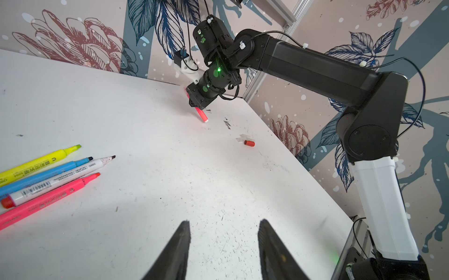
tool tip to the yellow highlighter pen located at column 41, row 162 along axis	13.4 centimetres
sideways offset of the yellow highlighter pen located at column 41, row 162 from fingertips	Left by 26.7 centimetres
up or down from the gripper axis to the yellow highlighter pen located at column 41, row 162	Down
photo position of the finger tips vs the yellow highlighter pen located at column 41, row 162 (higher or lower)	Lower
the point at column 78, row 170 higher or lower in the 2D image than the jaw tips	Higher
